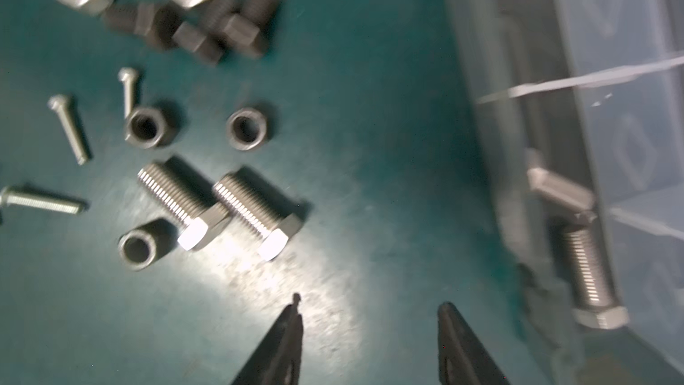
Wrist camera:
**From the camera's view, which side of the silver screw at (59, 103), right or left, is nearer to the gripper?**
right

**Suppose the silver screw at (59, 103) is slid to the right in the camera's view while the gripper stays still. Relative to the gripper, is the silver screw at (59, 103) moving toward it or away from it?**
toward it

